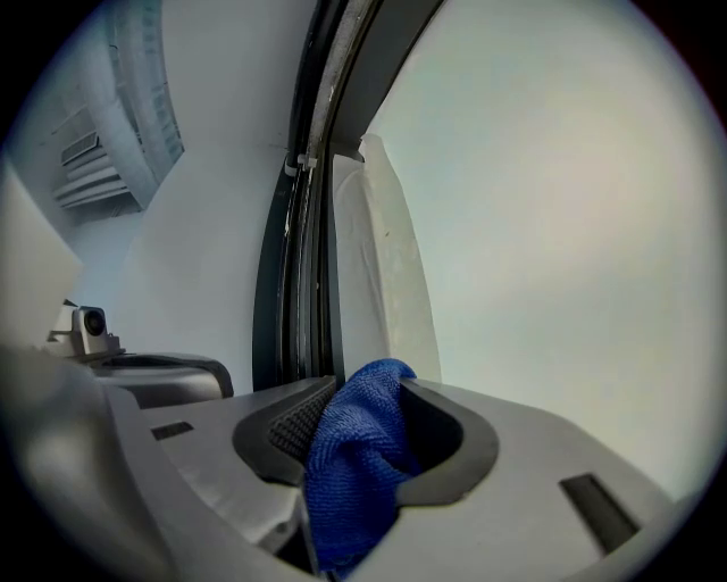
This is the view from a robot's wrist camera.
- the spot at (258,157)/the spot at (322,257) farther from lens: The spot at (258,157).
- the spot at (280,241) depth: 18.8 centimetres.
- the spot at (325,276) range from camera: 15.0 centimetres.
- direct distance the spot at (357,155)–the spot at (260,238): 18.8 centimetres.
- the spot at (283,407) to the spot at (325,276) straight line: 10.9 centimetres.
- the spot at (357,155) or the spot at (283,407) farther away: The spot at (357,155).
